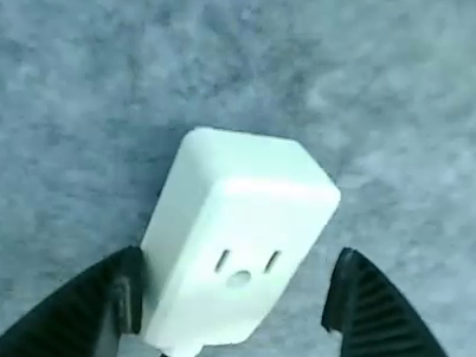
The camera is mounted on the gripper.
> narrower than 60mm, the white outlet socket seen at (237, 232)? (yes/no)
yes
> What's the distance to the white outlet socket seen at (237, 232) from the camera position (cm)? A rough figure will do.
about 10cm
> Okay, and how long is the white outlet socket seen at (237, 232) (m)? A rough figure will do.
about 0.05m
